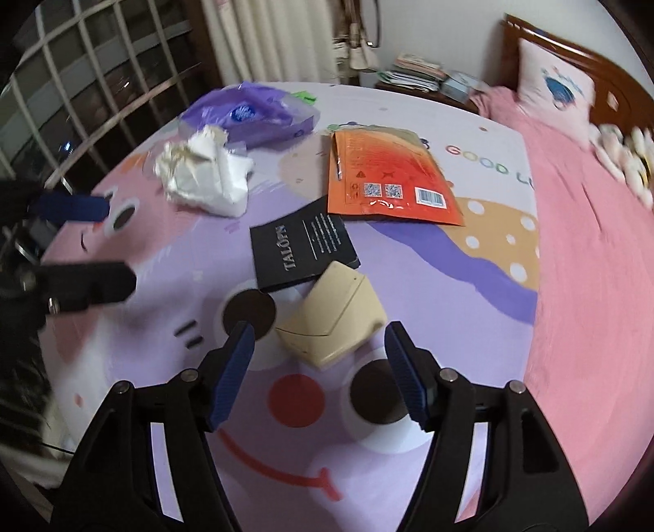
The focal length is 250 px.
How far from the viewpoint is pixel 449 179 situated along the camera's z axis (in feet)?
0.725

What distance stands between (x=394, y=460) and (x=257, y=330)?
12.1 centimetres

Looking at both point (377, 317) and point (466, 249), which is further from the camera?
point (466, 249)

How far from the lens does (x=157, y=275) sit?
198mm

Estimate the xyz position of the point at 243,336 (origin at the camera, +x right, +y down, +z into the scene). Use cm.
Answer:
(-3.5, 3.5, 10.6)

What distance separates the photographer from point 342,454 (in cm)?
11.1

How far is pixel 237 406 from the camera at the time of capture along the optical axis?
0.132 metres

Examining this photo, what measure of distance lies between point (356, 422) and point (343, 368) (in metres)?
0.035

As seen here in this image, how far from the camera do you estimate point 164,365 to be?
5.90 inches

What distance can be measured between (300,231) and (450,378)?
0.483 ft

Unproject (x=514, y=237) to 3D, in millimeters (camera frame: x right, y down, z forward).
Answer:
(171, -18, 176)

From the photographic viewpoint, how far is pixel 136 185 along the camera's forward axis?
30.2 cm

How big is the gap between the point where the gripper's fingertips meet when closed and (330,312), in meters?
0.010

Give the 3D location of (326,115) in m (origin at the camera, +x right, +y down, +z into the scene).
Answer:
(0.007, -0.207, 0.324)

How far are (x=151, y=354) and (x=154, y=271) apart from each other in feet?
0.266

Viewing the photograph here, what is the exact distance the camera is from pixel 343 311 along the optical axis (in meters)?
0.136

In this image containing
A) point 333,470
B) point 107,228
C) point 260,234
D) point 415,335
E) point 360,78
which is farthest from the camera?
point 360,78

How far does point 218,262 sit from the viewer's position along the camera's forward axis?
19.7cm

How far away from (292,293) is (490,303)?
0.143 metres

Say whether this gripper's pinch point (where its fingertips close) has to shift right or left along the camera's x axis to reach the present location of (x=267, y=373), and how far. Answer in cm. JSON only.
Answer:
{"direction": "left", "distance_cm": 3.6}

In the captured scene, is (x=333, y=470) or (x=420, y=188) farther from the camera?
(x=420, y=188)

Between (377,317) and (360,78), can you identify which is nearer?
(377,317)

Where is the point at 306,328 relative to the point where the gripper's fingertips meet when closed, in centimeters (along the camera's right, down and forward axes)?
(-1.0, 0.2, 0.2)

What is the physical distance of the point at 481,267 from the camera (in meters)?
0.165

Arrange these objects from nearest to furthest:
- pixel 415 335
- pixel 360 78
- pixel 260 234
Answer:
pixel 415 335 → pixel 260 234 → pixel 360 78

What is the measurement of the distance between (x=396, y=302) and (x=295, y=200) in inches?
5.05

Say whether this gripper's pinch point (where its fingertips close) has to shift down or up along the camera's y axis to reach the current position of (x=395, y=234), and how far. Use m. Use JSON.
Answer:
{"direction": "up", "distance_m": 0.055}
